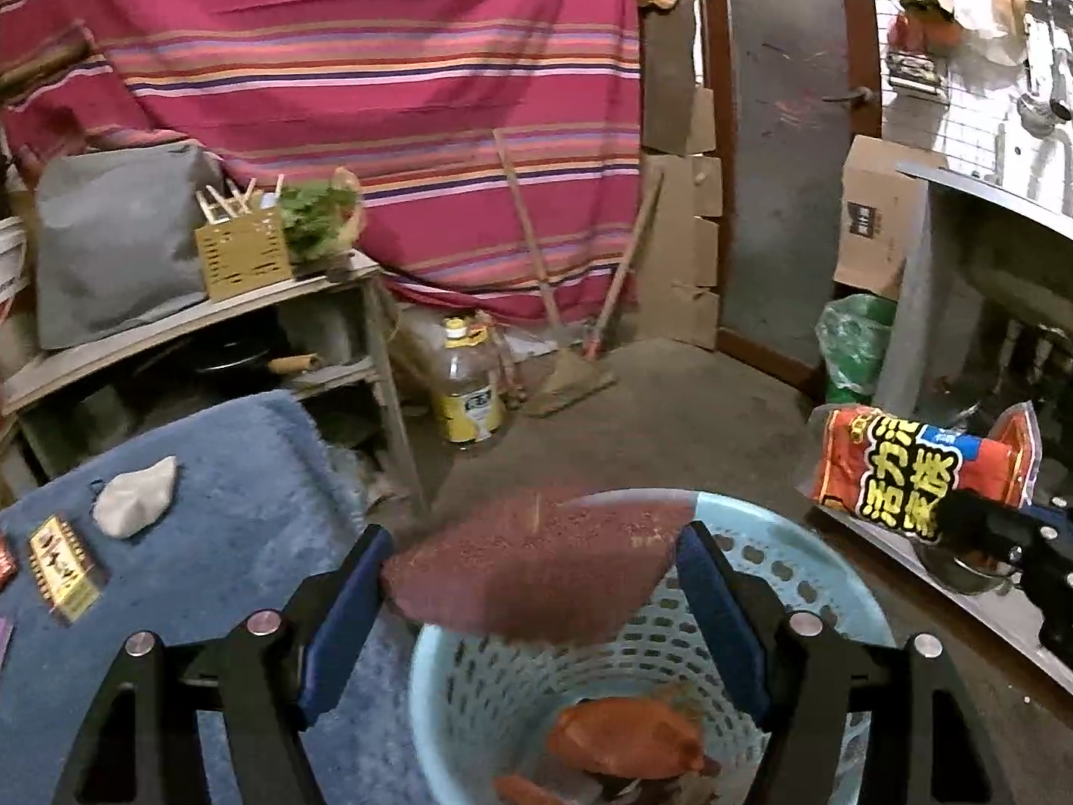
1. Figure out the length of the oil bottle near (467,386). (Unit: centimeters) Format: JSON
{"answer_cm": 31.3}
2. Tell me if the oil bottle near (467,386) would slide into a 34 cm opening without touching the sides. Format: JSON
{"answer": true}
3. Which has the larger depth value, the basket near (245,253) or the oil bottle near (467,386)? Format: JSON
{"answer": "oil bottle"}
